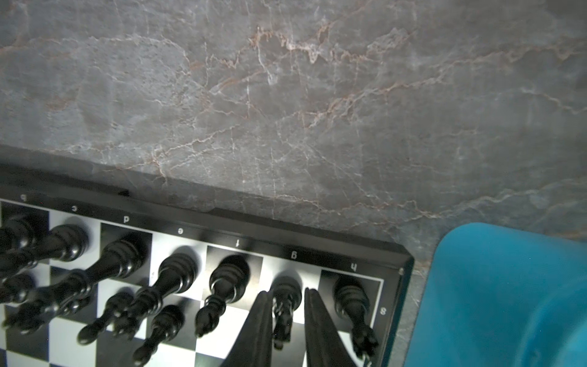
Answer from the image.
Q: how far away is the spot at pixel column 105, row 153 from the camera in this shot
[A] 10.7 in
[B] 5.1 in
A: B
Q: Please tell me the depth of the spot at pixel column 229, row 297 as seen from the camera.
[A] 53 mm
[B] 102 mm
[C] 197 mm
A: B
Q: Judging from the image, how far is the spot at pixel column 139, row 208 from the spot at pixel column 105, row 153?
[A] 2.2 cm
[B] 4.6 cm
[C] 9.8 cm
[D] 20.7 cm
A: B
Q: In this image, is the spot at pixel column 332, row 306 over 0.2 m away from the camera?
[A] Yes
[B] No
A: B
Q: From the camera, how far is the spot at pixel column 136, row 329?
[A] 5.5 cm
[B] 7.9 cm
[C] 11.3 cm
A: B
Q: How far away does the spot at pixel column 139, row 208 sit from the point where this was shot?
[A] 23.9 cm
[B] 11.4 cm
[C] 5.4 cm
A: B
